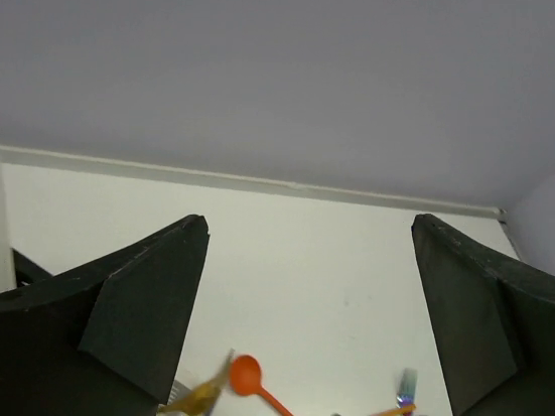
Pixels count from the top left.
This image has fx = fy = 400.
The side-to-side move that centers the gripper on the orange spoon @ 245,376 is 3 in left.
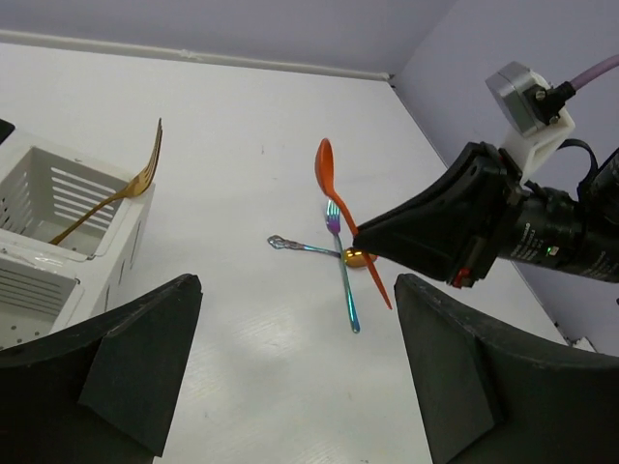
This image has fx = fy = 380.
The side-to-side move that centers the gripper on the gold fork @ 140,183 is 5 in left.
